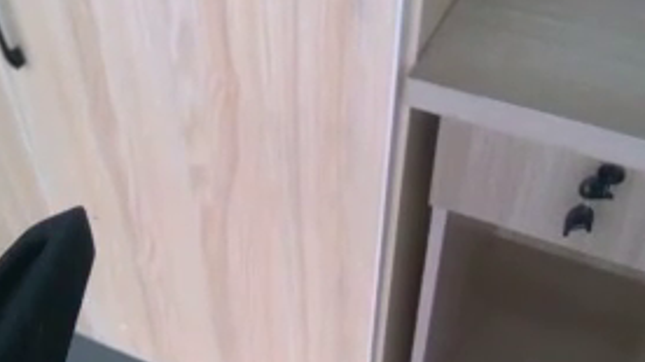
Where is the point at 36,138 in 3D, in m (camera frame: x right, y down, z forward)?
(-0.288, -0.043, 0.793)

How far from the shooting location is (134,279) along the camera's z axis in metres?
0.88

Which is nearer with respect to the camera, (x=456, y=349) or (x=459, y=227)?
(x=459, y=227)

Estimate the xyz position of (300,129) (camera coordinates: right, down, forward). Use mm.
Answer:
(-14, -42, 636)

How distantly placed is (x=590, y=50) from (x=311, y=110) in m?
0.22

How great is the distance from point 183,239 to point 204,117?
17.0cm

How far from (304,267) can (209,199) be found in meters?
0.11

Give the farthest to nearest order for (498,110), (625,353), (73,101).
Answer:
(625,353), (73,101), (498,110)

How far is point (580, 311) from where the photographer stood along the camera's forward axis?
1003 mm

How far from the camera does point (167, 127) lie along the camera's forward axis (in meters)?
0.70

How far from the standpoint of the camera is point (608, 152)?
536 millimetres

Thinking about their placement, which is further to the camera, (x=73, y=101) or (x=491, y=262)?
(x=491, y=262)

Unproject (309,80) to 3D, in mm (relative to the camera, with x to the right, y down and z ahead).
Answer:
(-6, -77, 603)

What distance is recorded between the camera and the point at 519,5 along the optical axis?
0.64m

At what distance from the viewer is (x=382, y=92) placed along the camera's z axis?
1.912 ft

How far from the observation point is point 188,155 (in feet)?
2.34

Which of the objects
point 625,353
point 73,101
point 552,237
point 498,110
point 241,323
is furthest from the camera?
point 625,353

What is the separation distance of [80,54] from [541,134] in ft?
1.32

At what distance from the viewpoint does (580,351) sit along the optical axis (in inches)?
37.87

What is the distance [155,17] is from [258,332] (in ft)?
1.23

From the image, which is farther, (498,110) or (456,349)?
(456,349)

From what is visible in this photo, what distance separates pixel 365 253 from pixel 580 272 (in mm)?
474

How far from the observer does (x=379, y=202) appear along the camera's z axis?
2.135 feet
